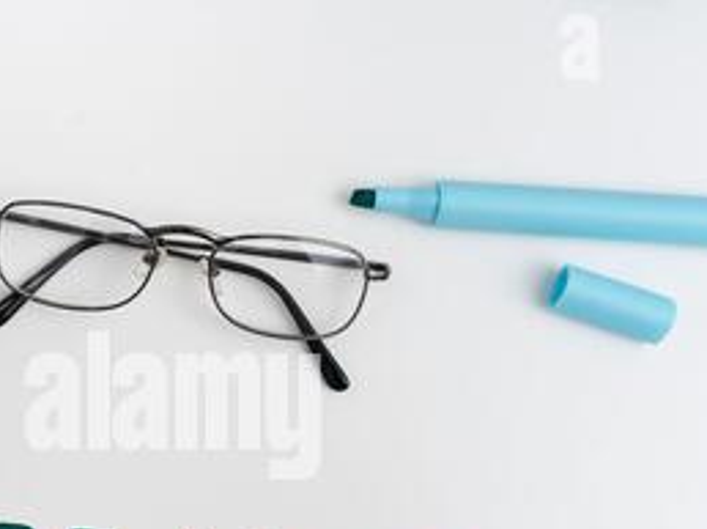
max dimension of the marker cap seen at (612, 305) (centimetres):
4
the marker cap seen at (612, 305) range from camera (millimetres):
540
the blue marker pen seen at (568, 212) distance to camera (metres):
0.54
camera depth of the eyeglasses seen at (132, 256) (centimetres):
55
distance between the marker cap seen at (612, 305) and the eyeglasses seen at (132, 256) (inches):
6
